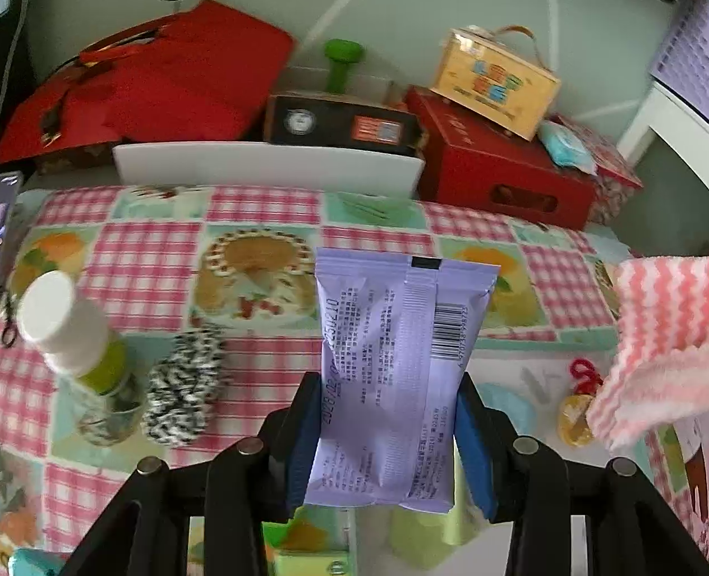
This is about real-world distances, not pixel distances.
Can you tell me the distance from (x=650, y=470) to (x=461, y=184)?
1.497 feet

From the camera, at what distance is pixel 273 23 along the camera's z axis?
0.475 metres

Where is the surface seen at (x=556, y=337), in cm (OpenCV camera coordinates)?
(21.5, 5.3, 32.2)

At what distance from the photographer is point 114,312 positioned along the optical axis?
0.831 ft

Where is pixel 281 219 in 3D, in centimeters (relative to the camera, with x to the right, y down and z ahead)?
(-7.5, -7.0, 34.3)

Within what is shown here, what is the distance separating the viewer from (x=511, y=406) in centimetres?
24.4

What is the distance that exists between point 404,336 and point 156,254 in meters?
0.283

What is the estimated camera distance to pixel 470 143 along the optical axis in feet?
1.502

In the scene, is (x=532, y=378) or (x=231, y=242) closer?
(x=532, y=378)

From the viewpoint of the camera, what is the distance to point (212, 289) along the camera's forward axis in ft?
0.937

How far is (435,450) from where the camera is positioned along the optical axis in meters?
0.103

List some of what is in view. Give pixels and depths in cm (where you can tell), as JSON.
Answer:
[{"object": "white tray", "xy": [530, 373], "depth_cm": 28.8}, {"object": "worktop", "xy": [148, 266], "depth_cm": 28.4}, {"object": "white-capped bottle", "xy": [76, 345]}, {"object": "pink-and-white zigzag cloth", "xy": [682, 345]}, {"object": "purple snack packet", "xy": [396, 373], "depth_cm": 10.6}]

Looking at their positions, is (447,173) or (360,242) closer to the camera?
(360,242)

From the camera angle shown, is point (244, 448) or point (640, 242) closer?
point (244, 448)

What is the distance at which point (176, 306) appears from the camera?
0.886ft

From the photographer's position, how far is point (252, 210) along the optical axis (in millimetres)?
343

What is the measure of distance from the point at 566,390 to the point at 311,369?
24.5 cm

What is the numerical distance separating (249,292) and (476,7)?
0.629 m
